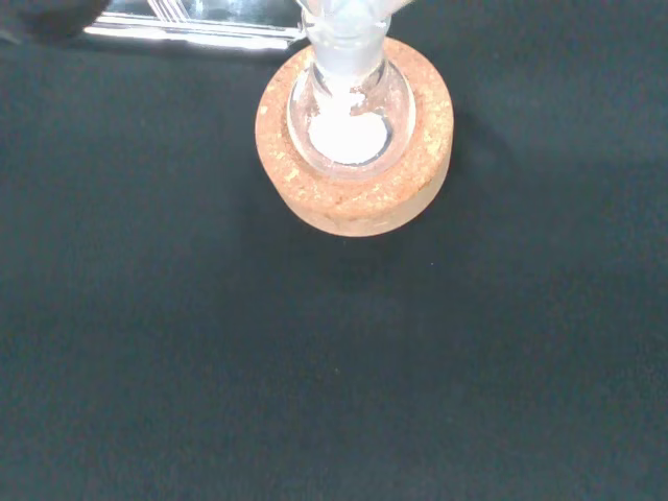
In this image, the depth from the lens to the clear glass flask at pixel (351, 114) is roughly 9 inches.
